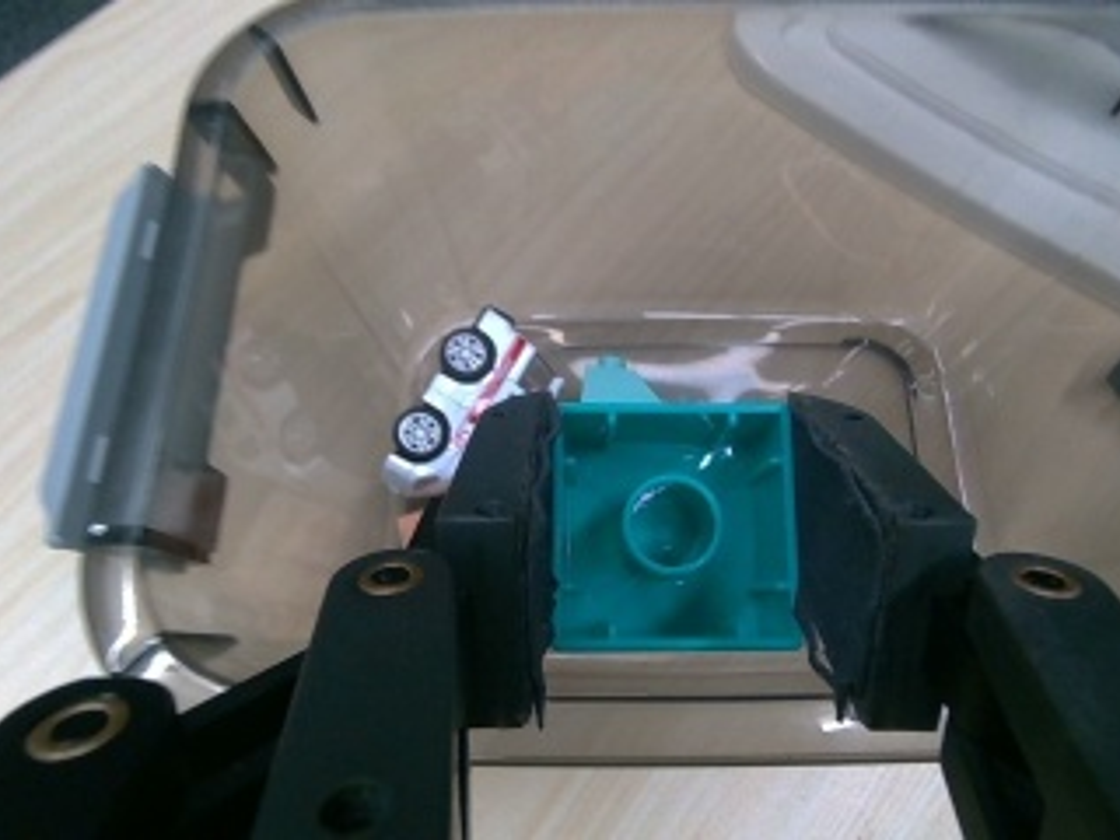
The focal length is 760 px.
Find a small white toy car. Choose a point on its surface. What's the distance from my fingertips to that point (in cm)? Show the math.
Where the fingertips would meet: at (669, 471), depth ≈ 11.4 cm
Small white toy car: at (495, 369), depth ≈ 23.3 cm
Ahead = object depth - fingertip depth = 23.3 - 11.4 = 11.9 cm
Right of the fingertips ≈ -4.3 cm
Down from the fingertips ≈ -2.3 cm
Straight-line distance = √(ahead² + right² + down²) = √(11.9² + (-4.3)² + (-2.3)²) = 12.9 cm
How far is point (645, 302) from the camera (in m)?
0.29
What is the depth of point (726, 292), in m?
0.29
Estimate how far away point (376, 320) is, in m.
0.28
